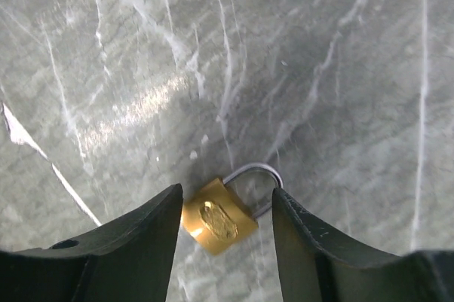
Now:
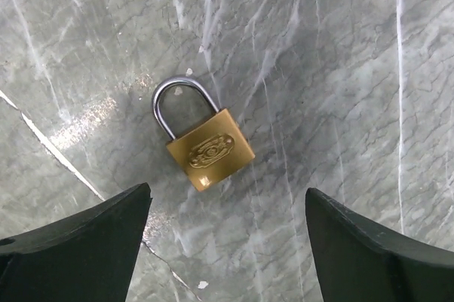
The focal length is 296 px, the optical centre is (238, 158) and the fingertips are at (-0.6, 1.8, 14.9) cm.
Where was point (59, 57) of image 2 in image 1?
[88, 118]
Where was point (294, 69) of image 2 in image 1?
[309, 142]
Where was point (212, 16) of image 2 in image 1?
[231, 89]
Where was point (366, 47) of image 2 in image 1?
[385, 125]
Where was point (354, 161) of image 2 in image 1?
[364, 232]
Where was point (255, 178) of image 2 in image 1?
[261, 239]
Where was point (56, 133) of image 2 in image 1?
[80, 184]
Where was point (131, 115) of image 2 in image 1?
[148, 173]
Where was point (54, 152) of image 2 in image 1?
[77, 199]
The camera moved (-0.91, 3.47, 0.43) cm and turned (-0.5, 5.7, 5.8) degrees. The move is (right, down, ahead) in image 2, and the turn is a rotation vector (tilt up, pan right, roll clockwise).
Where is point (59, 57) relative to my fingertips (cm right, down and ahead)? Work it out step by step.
Match in image 1: (88, 118)
Lens distortion: small
Corrected for the turn = (88, 118) rotated by (0.5, -5.7, -5.8) degrees = (45, 131)
Disparity in y = 131 − 57 = 74 px
Pixels from centre = 131 − 158 = -27 px
Depth = (focal length × move down − pixels from centre × move ahead) / disparity = (296 × 3.47 − (-27) × 0.43) / 74 = (1027.12 − (-11.61)) / 74 = 1038.73 / 74 = 14.0 cm
Right of the camera = (x − centre x) × depth / focal length = (59 − 238) × 14.0 / 296 = -8.5 cm
Down from the camera = (y − centre y) × depth / focal length = (57 − 158) × 14.0 / 296 = -4.8 cm
Offset = (right, down, depth) − fingertips = (-8.5, -4.8, 14.0) − (-0.6, 1.8, 14.9) = (-7.9, -6.6, -0.9) cm
Would closing now pinch that exact spot? no
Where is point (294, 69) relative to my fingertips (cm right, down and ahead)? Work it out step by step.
Match in image 1: (309, 142)
Lens distortion: small
Corrected for the turn = (309, 142) rotated by (0.5, -5.7, -5.8) degrees = (277, 134)
Disparity in y = 134 − 69 = 65 px
Pixels from centre = 134 − 158 = -24 px
Depth = (focal length × move down − pixels from centre × move ahead) / disparity = (296 × 3.47 − (-24) × 0.43) / 65 = (1027.12 − (-10.32)) / 65 = 1037.44 / 65 = 16.0 cm
Right of the camera = (x − centre x) × depth / focal length = (294 − 238) × 16.0 / 296 = 3.0 cm
Down from the camera = (y − centre y) × depth / focal length = (69 − 158) × 16.0 / 296 = -4.8 cm
Offset = (right, down, depth) − fingertips = (3.0, -4.8, 16.0) − (-0.6, 1.8, 14.9) = (3.6, -6.6, 1.1) cm
Would closing now pinch that exact spot? no
